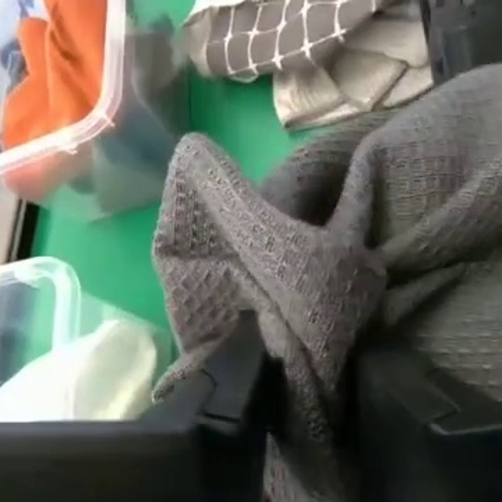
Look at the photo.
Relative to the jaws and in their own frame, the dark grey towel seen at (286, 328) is 0.4 cm left, 1.4 cm up and 2.2 cm back.
